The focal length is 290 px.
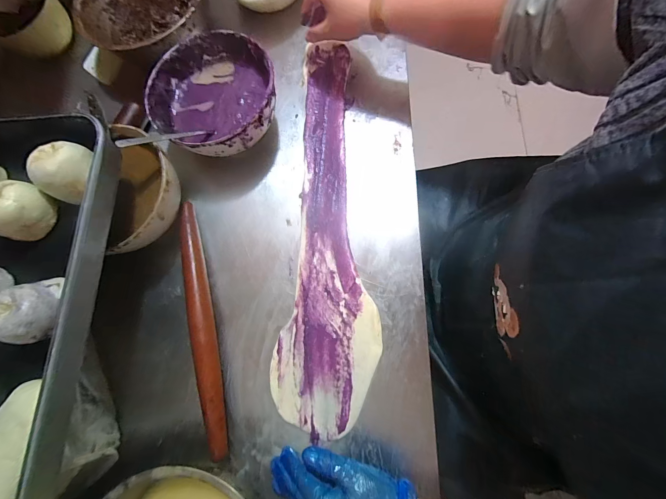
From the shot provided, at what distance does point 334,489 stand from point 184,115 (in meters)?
0.518

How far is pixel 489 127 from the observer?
75.4cm

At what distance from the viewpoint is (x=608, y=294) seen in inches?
6.89

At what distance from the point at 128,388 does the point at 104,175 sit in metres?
0.294

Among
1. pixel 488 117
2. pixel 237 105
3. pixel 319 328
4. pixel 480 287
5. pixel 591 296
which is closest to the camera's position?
pixel 591 296

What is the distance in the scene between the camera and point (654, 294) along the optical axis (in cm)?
15.4

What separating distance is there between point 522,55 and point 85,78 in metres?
0.798

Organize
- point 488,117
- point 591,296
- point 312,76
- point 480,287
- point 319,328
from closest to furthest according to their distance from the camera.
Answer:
point 591,296, point 480,287, point 319,328, point 312,76, point 488,117

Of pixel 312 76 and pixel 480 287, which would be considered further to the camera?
pixel 312 76

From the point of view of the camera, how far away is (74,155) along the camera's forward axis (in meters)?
0.328

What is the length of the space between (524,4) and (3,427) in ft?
2.127

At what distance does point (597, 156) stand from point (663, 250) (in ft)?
0.223

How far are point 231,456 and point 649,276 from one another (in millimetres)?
439

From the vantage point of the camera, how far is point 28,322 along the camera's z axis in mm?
285

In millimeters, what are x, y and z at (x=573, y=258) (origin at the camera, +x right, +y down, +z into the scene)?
(164, 6, 195)

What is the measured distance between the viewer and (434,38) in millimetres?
359

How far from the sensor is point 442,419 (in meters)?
0.395

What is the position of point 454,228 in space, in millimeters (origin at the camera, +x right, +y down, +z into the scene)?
(183, -31, 431)

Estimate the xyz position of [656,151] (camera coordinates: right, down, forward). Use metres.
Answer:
(0.175, -0.053, 0.154)

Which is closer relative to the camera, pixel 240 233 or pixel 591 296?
pixel 591 296

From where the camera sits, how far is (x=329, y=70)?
47.0 cm

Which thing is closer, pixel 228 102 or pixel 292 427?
pixel 292 427

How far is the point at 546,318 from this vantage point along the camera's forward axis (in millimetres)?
213
